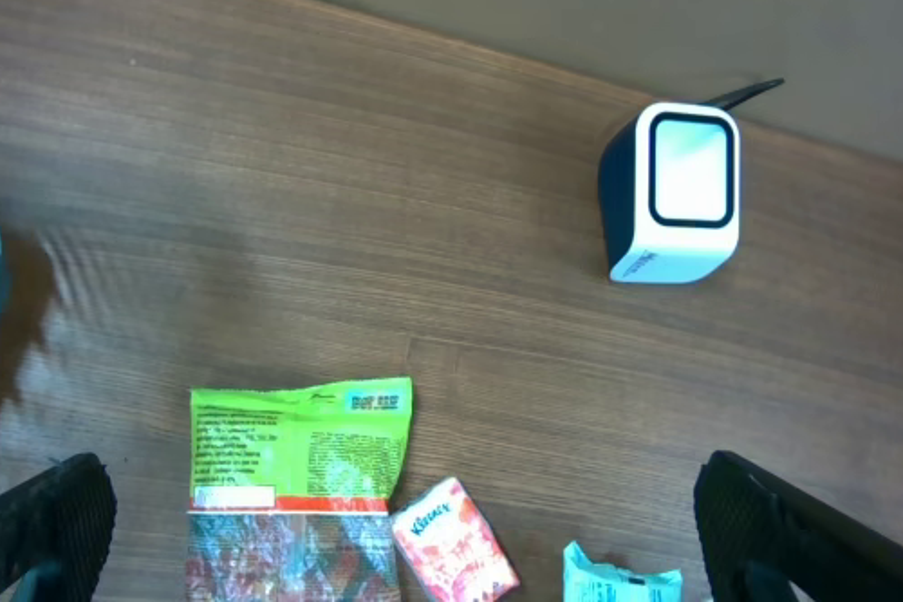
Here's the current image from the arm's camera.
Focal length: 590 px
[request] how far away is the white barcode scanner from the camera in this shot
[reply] 42.8 cm.
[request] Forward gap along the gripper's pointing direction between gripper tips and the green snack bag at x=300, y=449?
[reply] 20.8 cm.
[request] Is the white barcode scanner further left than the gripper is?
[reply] No.
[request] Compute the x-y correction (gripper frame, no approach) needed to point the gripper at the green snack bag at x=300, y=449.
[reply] Left by 6.4 cm and down by 18.2 cm.
